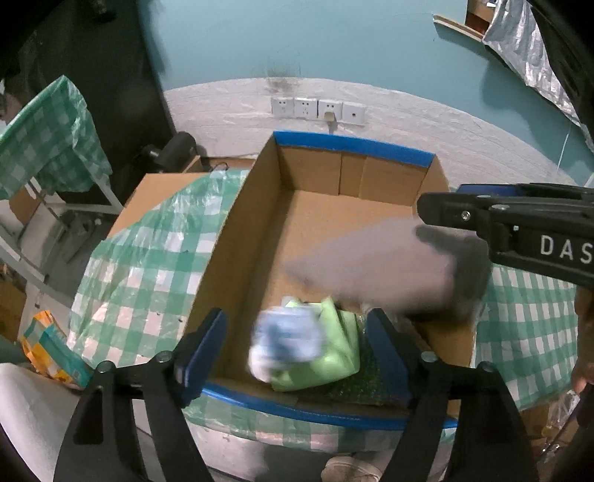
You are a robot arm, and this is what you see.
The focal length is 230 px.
What's the z-distance of the surface at (273, 96) from the camera?
Answer: 67.5 centimeters
what is distance of the surface at (432, 129) to the camera
Answer: 61.9 centimeters
For this image, determine the depth of the surface at (211, 389).
Answer: 13.1 centimeters
How far from the surface at (244, 118) is the surface at (432, 129)?
Answer: 71.2 centimeters
